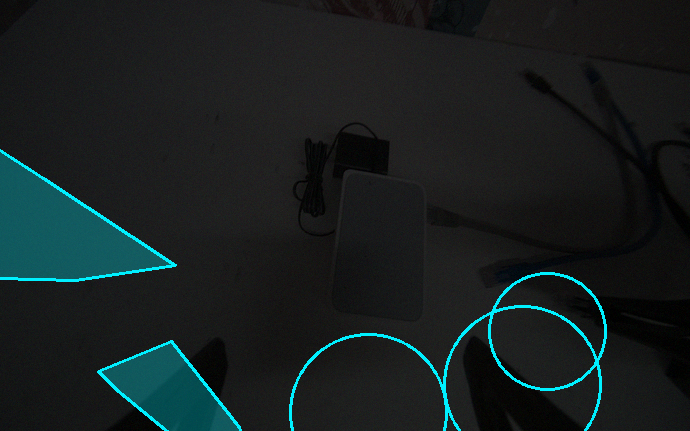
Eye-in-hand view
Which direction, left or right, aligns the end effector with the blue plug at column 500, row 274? Right.
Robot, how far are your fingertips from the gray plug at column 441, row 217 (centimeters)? 14.2 centimetres.
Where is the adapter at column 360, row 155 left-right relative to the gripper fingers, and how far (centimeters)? 1.8 centimetres right.
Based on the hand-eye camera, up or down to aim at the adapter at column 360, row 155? Up.
